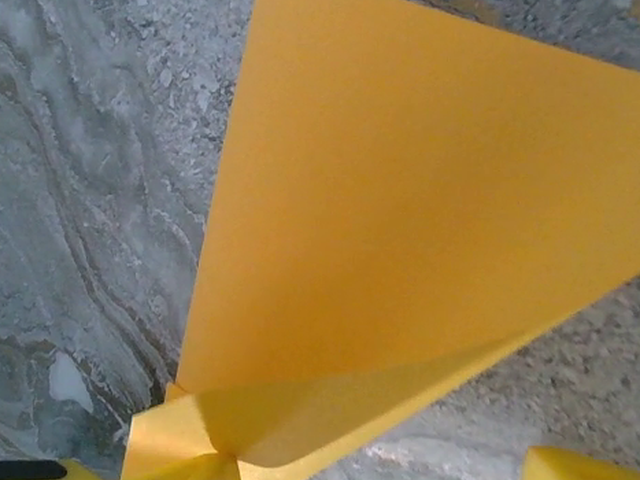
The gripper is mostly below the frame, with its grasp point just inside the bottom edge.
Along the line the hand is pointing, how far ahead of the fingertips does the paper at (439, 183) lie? 2.8 cm.
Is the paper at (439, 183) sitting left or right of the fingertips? Right.
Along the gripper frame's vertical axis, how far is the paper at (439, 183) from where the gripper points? 4.4 cm up.
